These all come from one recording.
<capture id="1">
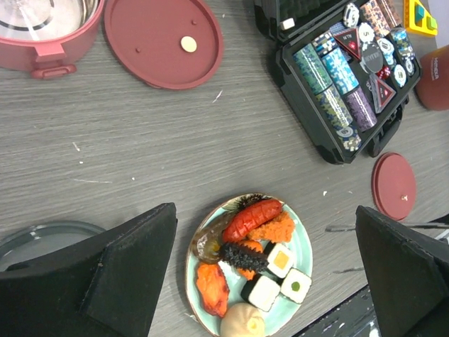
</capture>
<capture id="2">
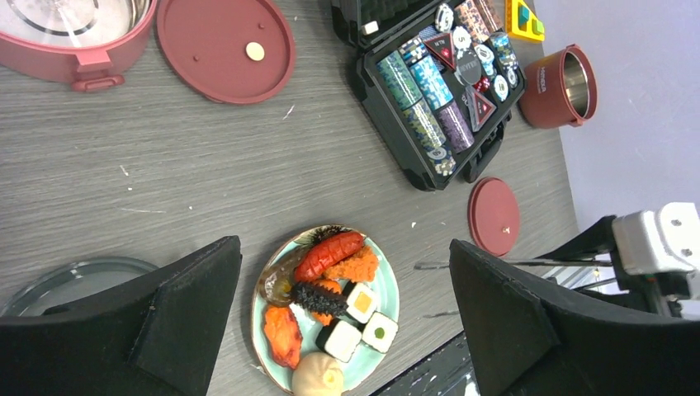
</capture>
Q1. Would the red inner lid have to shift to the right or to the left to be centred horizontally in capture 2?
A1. Right.

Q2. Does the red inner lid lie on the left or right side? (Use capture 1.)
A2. Left.

